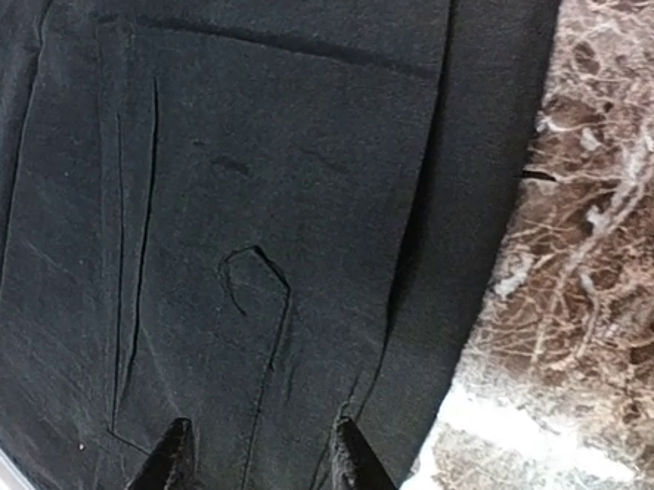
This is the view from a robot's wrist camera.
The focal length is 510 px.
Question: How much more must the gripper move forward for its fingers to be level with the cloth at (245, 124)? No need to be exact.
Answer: ~12 centimeters

